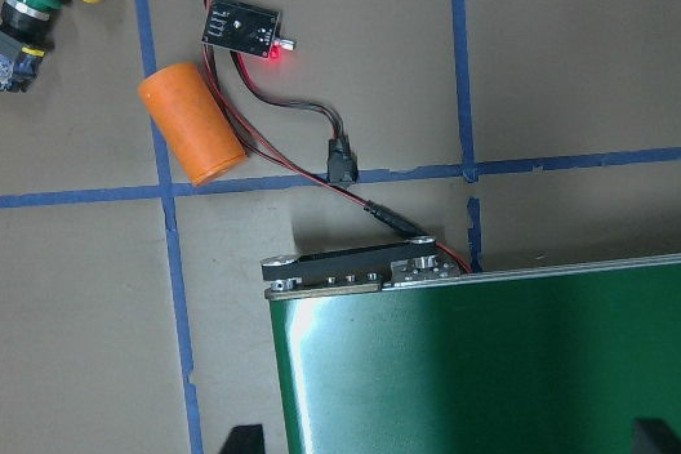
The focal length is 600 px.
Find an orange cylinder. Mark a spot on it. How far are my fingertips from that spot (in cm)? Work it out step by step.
Where the fingertips would meet: pixel (443, 434), depth ≈ 16.0 cm
Orange cylinder: pixel (182, 107), depth ≈ 42.4 cm
Ahead = object depth − fingertip depth = 42.4 − 16.0 = 26.4 cm
Right of the fingertips ≈ -16.4 cm
Down from the fingertips ≈ -13.7 cm
Total distance = √(ahead² + right² + down²) = √(26.4² + (-16.4)² + (-13.7)²) = 34.0 cm
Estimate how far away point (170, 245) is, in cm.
47.9
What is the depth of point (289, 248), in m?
0.476
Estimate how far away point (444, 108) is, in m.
0.461
